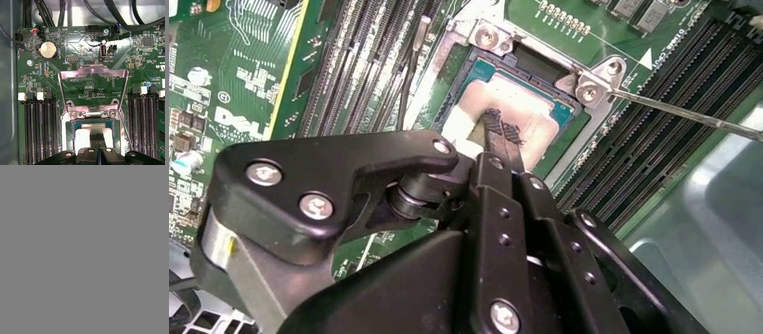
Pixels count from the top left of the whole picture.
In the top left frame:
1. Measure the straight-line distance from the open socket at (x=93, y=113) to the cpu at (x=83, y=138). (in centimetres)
They're about 3.0 centimetres apart.
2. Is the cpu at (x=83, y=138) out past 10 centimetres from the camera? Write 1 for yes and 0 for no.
1
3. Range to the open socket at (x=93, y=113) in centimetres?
I'd estimate 16.0 centimetres.
